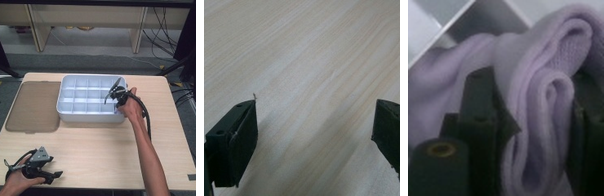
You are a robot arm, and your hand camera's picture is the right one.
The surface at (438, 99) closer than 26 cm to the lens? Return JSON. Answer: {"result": true}
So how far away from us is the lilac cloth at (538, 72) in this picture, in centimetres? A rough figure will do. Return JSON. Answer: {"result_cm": 8}
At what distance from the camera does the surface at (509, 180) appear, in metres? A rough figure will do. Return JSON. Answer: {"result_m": 0.08}
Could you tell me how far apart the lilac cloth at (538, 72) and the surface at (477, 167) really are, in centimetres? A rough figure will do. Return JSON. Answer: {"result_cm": 3}
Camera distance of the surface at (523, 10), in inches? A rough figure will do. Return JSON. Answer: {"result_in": 7}
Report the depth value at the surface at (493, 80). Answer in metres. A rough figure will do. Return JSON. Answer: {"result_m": 0.09}
